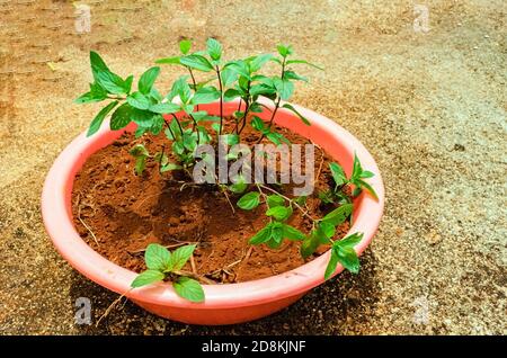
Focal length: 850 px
Depth-wise, which is further back, the plant stem at pixel x=276, y=105 or pixel x=452, y=193? That's pixel x=452, y=193.
How far does the camera sit from the sprig of mint at pixel x=170, y=270? Roughly 95.5 cm.
Check whether pixel x=288, y=172 lies at a greater depth than pixel x=143, y=105. yes
Which object, pixel x=418, y=242 or the green leaf at pixel x=107, y=75, has more distance to the camera? Looks like pixel x=418, y=242.
